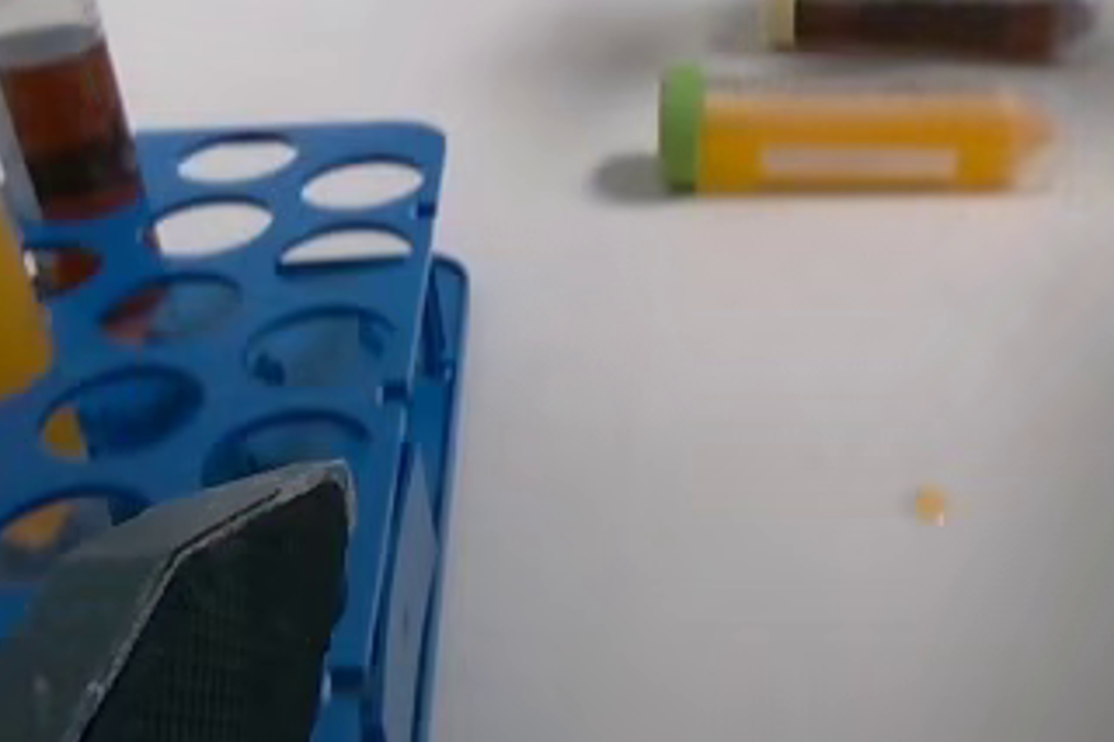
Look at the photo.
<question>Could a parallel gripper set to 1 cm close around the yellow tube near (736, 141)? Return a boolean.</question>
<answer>False</answer>
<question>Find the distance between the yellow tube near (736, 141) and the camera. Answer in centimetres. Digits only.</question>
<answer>39</answer>
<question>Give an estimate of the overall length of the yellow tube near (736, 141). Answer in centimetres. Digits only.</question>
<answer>11</answer>
